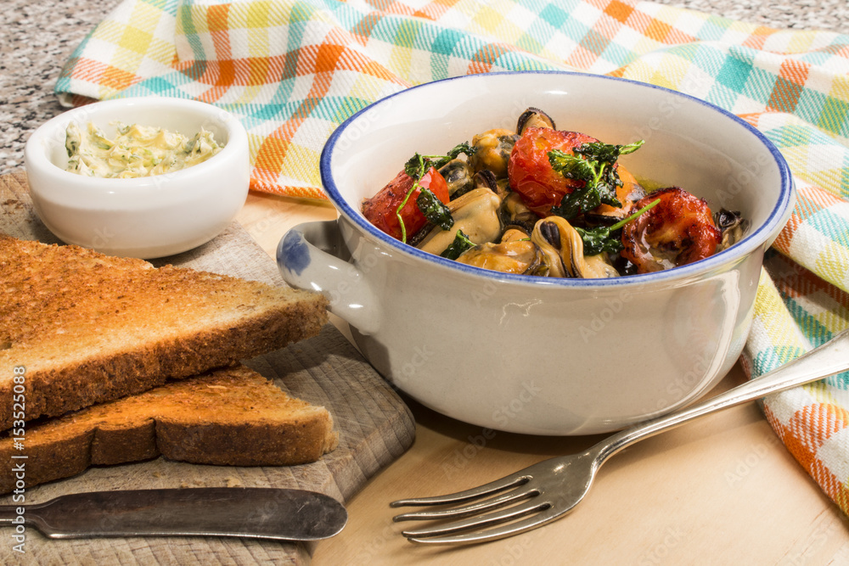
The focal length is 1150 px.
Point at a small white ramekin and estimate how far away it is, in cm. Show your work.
Position in the image: (141, 198)
Opposite edges: (30, 189), (248, 174)
Apparent size = sqrt((248 - 30)**2 + (189 - 174)**2) = 219 px
Real size ~ 8.5 cm
Distance from the camera = focal length * real size / apparent size = 1150 * 8.5 / 219 = 44.6 cm
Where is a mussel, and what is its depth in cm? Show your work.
Position in the image: (568, 251)
Opposite edges: (534, 226), (614, 277)
Apparent size = sqrt((614 - 534)**2 + (277 - 226)**2) = 95 px
Real size ~ 2.9 cm
Distance from the camera = focal length * real size / apparent size = 1150 * 2.9 / 95 = 35.1 cm
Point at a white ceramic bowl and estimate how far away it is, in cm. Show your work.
Position in the image: (545, 318)
Opposite edges: (282, 267), (761, 259)
Apparent size = sqrt((761 - 282)**2 + (267 - 259)**2) = 479 px
Real size ~ 14.7 cm
Distance from the camera = focal length * real size / apparent size = 1150 * 14.7 / 479 = 35.3 cm
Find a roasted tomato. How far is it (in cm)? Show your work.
Position in the image: (670, 232)
Opposite edges: (621, 252), (712, 215)
Apparent size = sqrt((712 - 621)**2 + (252 - 215)**2) = 98 px
Real size ~ 3.2 cm
Distance from the camera = focal length * real size / apparent size = 1150 * 3.2 / 98 = 37.6 cm
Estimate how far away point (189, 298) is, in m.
0.406
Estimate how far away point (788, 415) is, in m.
0.380
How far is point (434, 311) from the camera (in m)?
0.341
